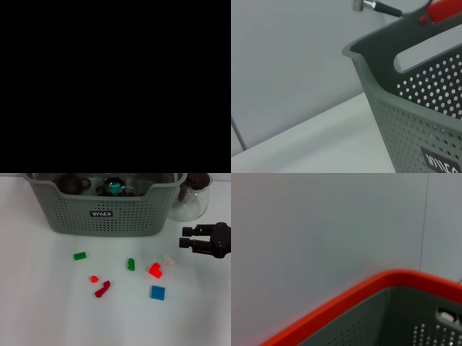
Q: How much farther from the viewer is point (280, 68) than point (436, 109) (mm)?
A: 302 mm
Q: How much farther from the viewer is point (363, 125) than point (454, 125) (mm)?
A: 453 mm
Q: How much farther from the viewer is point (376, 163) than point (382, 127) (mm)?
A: 155 mm
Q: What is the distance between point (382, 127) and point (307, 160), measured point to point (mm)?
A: 276 mm
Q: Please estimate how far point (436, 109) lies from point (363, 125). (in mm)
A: 216 mm
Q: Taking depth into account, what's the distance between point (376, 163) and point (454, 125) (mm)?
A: 331 mm
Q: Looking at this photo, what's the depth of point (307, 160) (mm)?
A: 736 mm
